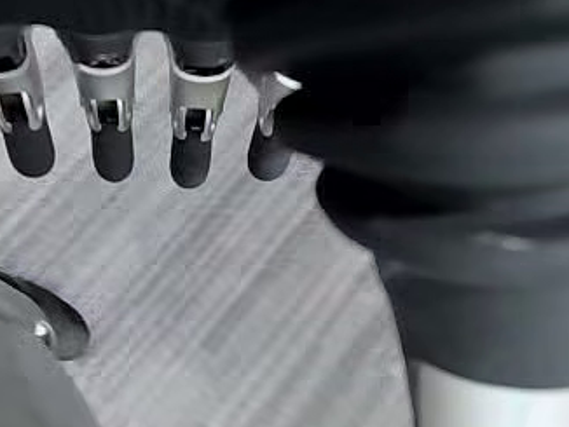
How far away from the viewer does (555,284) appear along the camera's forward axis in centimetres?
10.8

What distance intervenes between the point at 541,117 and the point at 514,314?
4.2 cm

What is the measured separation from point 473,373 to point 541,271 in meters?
0.025

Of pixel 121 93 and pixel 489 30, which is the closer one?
pixel 489 30

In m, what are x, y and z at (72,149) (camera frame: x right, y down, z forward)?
(-0.233, -0.072, 0.581)

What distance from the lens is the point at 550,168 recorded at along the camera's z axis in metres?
0.090

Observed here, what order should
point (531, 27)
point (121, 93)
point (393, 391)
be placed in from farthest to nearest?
point (393, 391) → point (121, 93) → point (531, 27)

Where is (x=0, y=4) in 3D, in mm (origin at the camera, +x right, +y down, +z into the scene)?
(-56, -41, 105)

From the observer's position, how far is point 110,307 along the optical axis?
565mm

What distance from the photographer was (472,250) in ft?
0.324

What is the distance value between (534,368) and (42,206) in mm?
529

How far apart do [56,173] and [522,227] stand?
0.546 m

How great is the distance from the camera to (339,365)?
2.331 feet

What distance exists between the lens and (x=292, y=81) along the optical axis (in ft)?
0.293

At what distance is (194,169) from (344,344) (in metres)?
0.526

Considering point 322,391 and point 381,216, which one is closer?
point 381,216

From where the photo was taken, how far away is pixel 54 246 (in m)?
0.544

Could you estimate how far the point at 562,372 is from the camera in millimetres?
123

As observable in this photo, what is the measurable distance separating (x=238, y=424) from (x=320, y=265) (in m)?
0.223

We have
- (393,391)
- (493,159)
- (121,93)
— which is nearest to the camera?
(493,159)

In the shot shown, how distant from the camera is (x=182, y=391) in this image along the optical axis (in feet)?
1.967

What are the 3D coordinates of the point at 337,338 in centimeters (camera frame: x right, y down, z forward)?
(6.8, 16.4, 71.1)

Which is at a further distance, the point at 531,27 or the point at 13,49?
the point at 13,49
